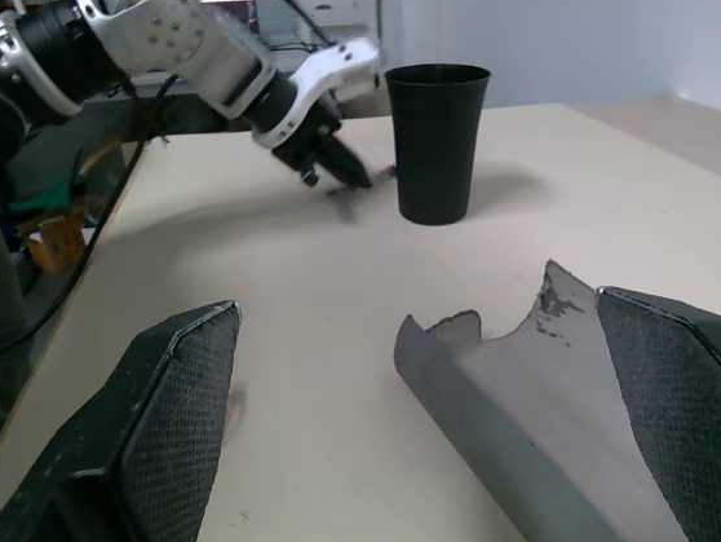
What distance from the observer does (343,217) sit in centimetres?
44.7

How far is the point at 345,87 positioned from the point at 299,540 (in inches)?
12.92

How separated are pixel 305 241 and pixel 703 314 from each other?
35.3cm

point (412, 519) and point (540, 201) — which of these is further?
point (540, 201)

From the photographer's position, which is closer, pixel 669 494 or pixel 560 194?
pixel 669 494

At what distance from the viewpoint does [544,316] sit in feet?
0.984

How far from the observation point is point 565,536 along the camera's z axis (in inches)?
7.06

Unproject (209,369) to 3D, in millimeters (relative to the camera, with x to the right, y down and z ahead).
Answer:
(-25, 16, 84)

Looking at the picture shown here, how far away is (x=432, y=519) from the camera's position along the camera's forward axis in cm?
20.5

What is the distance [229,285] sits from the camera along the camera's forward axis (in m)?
0.364

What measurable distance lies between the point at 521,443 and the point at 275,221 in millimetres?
300

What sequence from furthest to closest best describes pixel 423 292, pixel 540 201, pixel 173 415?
pixel 540 201
pixel 423 292
pixel 173 415

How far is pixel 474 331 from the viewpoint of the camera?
29.3cm

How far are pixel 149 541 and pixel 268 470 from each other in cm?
17.8

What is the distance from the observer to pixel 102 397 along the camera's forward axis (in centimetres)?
6.4

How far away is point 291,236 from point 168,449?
36.0 centimetres

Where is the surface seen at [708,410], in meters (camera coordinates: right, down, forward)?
(0.047, 0.019, 0.067)

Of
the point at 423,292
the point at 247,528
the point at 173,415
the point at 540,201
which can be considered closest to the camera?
the point at 173,415

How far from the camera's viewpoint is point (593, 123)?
690 mm

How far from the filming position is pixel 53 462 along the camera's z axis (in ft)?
0.186

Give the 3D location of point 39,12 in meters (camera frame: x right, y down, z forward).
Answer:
(-0.202, -0.162, 0.325)

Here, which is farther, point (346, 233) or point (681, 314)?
point (346, 233)

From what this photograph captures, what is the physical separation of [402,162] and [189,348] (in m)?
0.356
